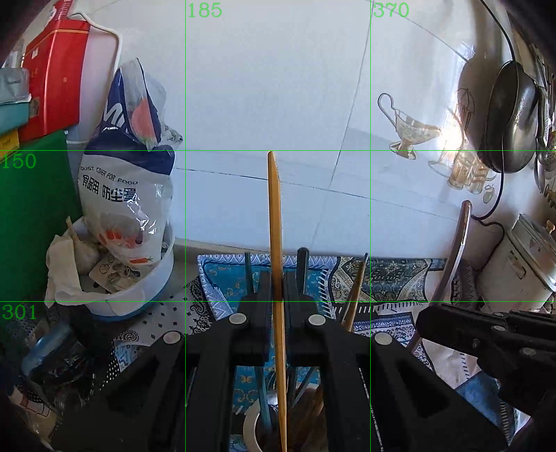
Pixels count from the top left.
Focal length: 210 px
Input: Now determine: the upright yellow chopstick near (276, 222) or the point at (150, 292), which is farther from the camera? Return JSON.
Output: {"answer": "point at (150, 292)"}
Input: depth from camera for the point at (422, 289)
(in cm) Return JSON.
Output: {"answer_cm": 39.4}
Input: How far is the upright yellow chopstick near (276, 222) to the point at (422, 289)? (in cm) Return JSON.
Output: {"answer_cm": 44.9}
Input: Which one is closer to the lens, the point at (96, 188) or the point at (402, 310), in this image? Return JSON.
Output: {"answer": "point at (96, 188)"}
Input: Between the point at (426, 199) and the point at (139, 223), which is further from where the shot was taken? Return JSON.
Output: {"answer": "point at (426, 199)"}
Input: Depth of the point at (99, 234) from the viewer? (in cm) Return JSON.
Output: {"answer_cm": 19.4}
